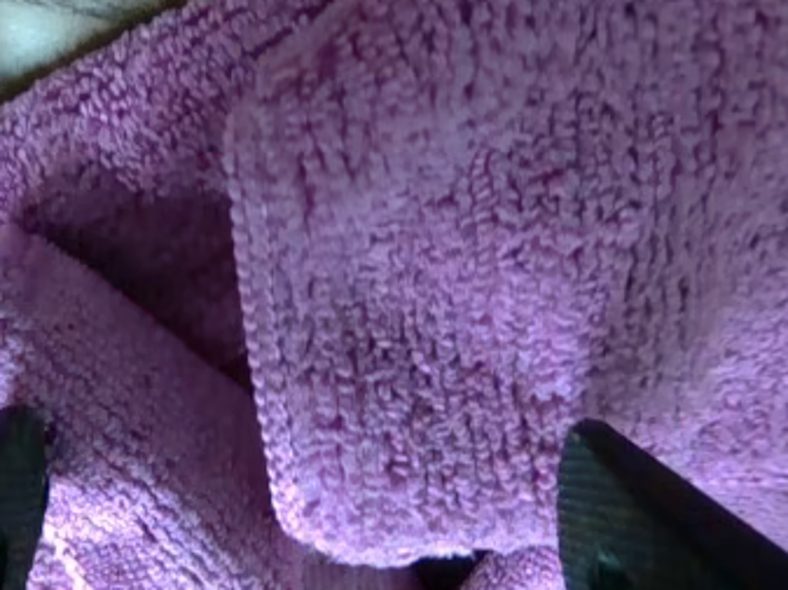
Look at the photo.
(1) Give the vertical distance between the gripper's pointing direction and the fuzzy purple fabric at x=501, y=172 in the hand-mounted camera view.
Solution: up 3.1 centimetres
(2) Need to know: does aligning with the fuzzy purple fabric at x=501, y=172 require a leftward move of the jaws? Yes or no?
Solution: no
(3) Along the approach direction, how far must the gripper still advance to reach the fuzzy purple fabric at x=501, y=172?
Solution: 2.4 centimetres
